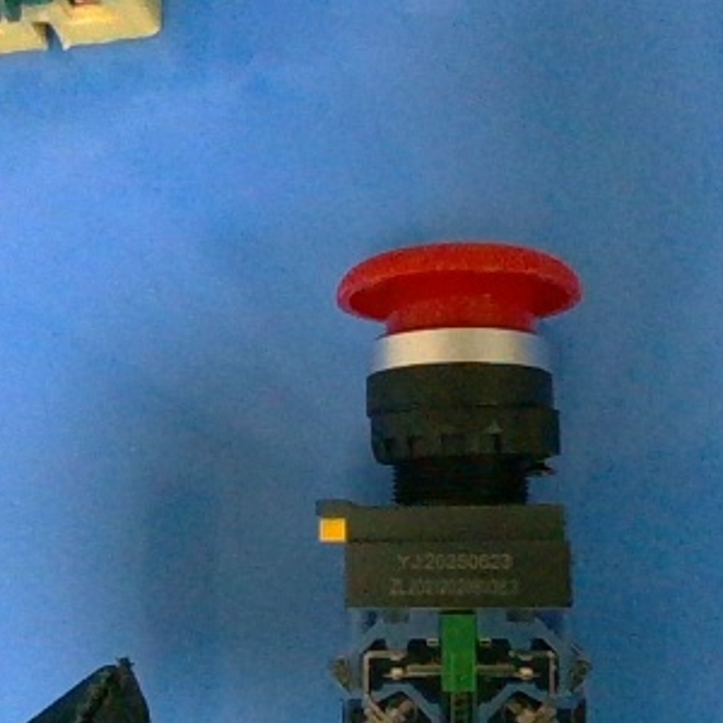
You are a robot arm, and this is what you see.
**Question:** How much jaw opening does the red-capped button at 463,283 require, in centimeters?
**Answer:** About 1.1 cm, judging by the image.

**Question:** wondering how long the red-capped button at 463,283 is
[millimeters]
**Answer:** My estimate is 34 mm.

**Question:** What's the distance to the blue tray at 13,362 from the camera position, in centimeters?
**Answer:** 17.5 cm or so.

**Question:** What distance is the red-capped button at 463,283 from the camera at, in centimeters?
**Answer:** I'd say 13.3 cm.

